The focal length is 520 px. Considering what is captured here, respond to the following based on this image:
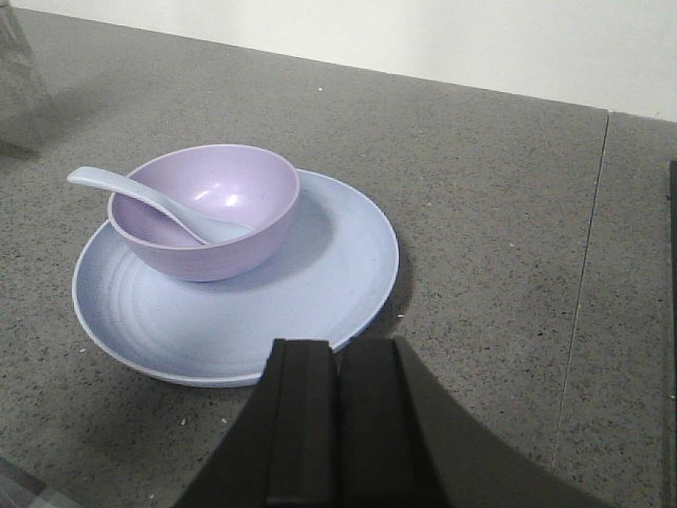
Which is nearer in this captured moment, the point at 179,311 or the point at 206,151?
the point at 179,311

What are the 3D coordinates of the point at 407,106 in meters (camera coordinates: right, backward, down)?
(0.082, -0.617, -0.153)

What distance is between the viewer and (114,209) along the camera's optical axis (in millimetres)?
360

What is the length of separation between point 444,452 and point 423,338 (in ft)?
0.91

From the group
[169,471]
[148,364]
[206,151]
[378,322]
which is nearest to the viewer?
[169,471]

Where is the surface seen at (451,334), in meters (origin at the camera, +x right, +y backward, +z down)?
(0.074, -0.345, 0.065)

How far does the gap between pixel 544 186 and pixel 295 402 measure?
44.9 cm

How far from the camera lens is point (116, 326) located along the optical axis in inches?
13.28

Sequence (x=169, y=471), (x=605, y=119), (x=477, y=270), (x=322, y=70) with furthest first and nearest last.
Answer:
1. (x=322, y=70)
2. (x=605, y=119)
3. (x=477, y=270)
4. (x=169, y=471)

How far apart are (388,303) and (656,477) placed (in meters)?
0.18

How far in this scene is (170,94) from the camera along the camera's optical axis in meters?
0.65

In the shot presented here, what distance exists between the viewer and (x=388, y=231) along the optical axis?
384 millimetres

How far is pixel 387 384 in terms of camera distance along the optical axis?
0.09 metres

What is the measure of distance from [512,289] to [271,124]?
330 mm

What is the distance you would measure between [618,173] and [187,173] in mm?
394

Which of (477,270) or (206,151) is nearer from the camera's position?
(477,270)

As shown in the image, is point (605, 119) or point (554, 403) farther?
point (605, 119)

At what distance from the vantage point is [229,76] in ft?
2.26

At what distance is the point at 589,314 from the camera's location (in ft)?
1.18

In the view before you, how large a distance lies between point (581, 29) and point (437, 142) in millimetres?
206

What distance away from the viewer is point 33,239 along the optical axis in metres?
0.43

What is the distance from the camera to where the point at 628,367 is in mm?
327

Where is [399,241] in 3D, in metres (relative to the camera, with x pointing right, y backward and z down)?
(0.049, -0.419, 0.004)
